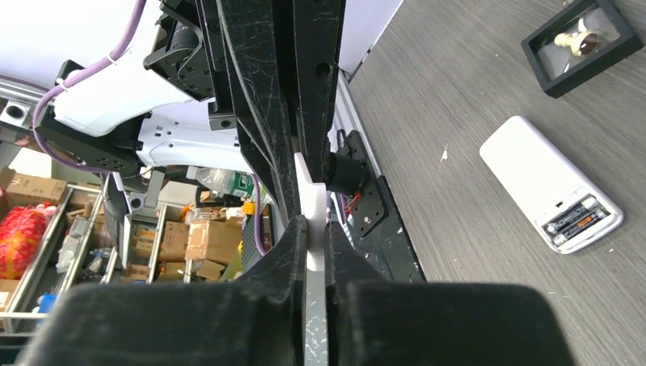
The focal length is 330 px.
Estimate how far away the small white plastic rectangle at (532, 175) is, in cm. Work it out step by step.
Real size ≈ 13.0 cm
Edges: (492, 135), (596, 239)
Size in pixels = sqrt((596 - 492)^2 + (239 - 135)^2) = 147 px
Distance from the camera = focal length * real size / size in pixels = 330 * 13.0 / 147 = 29.2 cm
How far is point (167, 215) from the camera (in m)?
3.399
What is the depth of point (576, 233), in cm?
25.6
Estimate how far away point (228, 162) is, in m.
0.463
